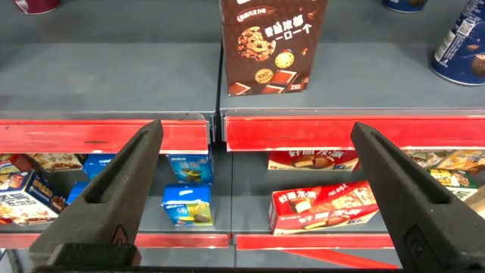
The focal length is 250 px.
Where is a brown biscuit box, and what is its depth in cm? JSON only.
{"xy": [271, 27], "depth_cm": 23.1}
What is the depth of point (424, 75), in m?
0.320
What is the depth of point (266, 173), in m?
0.705
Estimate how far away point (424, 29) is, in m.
0.388
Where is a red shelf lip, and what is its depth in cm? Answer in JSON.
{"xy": [79, 136], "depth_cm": 27.8}
